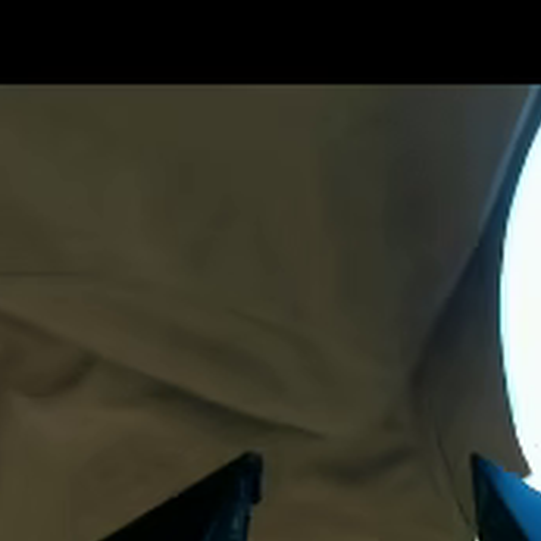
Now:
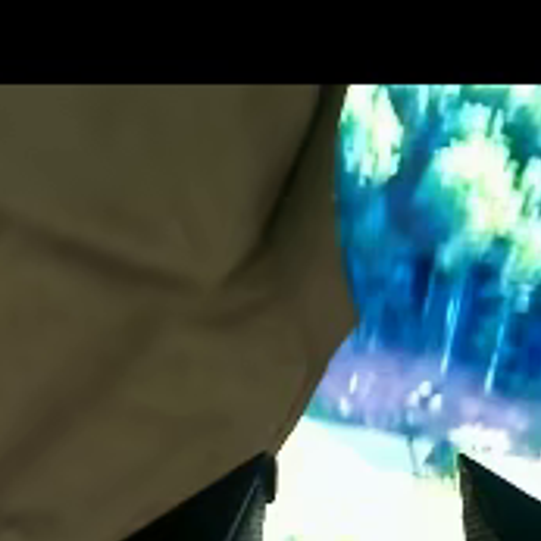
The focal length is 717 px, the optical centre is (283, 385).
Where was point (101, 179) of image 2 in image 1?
[212, 305]
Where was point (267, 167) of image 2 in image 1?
[415, 281]
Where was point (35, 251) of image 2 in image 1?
[138, 387]
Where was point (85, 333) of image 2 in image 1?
[200, 475]
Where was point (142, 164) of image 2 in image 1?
[261, 285]
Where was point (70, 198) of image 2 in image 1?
[176, 328]
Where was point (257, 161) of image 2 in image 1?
[403, 275]
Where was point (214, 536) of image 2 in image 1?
on the gripper
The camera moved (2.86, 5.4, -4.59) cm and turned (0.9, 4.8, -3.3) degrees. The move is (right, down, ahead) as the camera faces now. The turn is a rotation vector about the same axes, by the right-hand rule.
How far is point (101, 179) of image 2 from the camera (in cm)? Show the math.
In image 1: (212, 305)
Lens distortion: small
Without the rotation = (212, 305) rotated by (-0.9, -4.8, 3.3) degrees = (155, 310)
Parallax in y = 310 - 179 = 131 px
Pixels from centre = 310 - 385 = -75 px
Depth = (focal length * move down - pixels from centre * move ahead) / parallax = (717 * 5.4 - (-75) * (-4.59)) / 131 = (3871.8 - 344.25) / 131 = 3527.55 / 131 = 26.9 cm
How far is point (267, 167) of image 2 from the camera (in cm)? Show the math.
In image 1: (415, 281)
Lens distortion: small
Without the rotation = (415, 281) rotated by (-0.9, -4.8, 3.3) degrees = (359, 300)
Parallax in y = 300 - 167 = 133 px
Pixels from centre = 300 - 385 = -85 px
Depth = (focal length * move down - pixels from centre * move ahead) / parallax = (717 * 5.4 - (-85) * (-4.59)) / 133 = (3871.8 - 390.15) / 133 = 3481.65 / 133 = 26.2 cm
